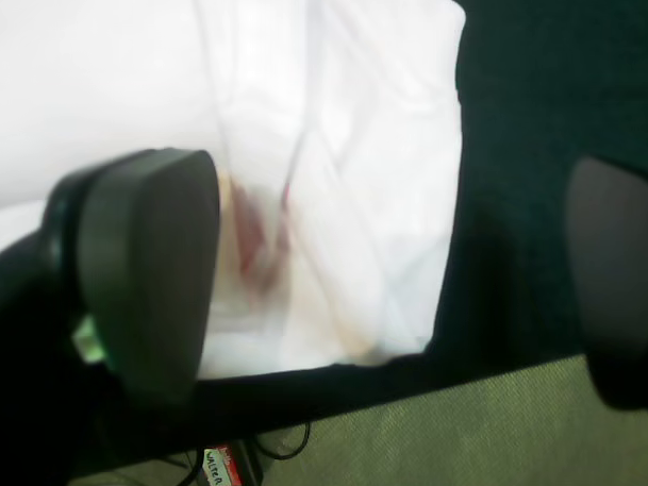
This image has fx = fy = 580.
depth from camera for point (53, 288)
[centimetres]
7.2 cm

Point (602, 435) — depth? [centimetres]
98.1 cm

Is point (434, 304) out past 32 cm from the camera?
No

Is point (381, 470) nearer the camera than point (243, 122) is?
No

